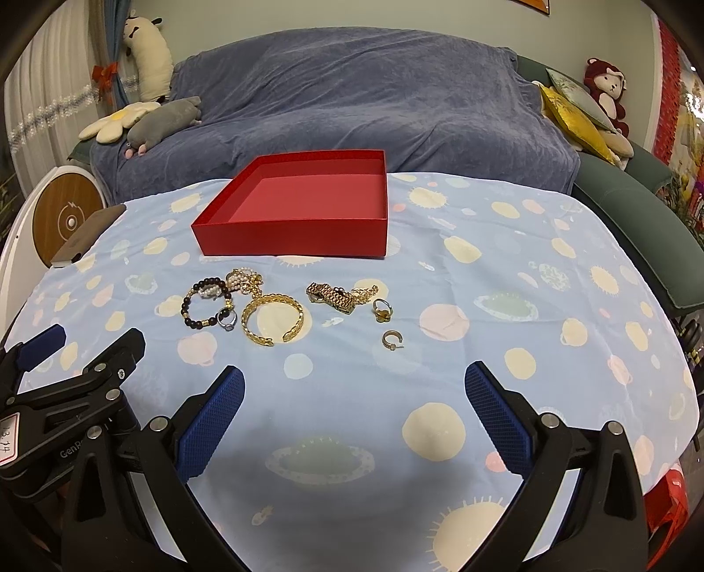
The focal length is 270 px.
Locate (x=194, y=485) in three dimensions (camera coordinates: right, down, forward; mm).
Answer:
(-116, 148, 133)

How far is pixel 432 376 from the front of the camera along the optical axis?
0.204m

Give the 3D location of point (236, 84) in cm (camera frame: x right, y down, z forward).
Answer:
(-62.8, -109.6, 107.1)

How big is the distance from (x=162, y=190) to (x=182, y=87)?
0.855 m

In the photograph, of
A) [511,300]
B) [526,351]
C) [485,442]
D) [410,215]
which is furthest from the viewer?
[410,215]

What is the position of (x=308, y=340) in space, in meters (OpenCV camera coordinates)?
(-0.038, 0.048, 0.232)

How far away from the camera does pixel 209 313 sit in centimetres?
25.4

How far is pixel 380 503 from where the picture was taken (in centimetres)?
13.6

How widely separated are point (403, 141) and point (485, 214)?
1.887 feet

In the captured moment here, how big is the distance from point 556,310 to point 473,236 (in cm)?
14.9

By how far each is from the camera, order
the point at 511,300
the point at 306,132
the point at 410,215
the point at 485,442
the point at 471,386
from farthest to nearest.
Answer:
the point at 306,132
the point at 410,215
the point at 511,300
the point at 485,442
the point at 471,386

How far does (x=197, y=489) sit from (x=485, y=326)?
0.937ft

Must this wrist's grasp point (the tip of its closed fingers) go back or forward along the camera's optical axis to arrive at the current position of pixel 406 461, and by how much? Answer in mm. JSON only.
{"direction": "forward", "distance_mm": 28}

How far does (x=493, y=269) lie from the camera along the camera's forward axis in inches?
11.41

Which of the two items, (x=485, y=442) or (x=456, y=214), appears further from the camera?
(x=456, y=214)

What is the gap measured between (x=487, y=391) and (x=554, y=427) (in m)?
0.032

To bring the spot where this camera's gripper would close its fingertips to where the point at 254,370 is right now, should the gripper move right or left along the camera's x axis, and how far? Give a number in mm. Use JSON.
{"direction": "left", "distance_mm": 84}

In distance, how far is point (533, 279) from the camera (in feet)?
0.912

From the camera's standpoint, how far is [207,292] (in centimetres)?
26.8

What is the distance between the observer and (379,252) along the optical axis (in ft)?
0.978

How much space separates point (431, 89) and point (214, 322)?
132.4 cm

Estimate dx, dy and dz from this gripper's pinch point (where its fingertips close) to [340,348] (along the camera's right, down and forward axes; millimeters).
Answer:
(-11, 16, 97)

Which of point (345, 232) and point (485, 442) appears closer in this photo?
point (485, 442)

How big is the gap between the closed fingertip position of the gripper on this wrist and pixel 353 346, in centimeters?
9.9

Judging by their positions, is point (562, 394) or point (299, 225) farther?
point (299, 225)

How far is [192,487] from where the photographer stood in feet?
0.433

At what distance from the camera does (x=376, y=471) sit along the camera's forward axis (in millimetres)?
152
